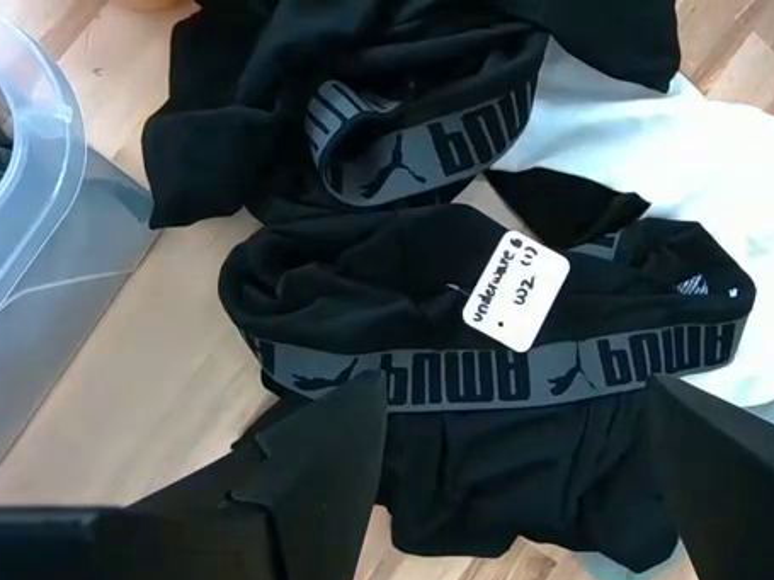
The white tag at <514, 290> is approximately 3.6 centimetres in width.
The depth of the white tag at <514, 290> is 26.1 centimetres.
The straight-line distance between the black underwear at <480, 364> and the white tag at <514, 290> is 3.9 centimetres.
The camera sees the black underwear at <480, 364> at a depth of 26.0 centimetres.
